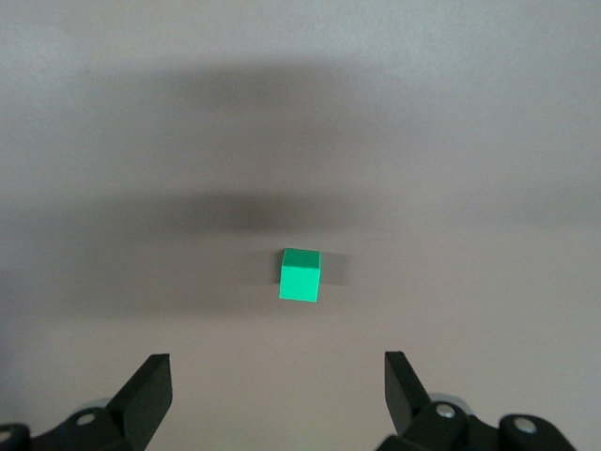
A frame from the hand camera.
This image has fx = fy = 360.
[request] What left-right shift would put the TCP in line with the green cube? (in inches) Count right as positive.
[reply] 0.5
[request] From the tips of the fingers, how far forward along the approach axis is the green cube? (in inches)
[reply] 6.7
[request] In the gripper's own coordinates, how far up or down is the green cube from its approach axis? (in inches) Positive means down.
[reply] -0.2
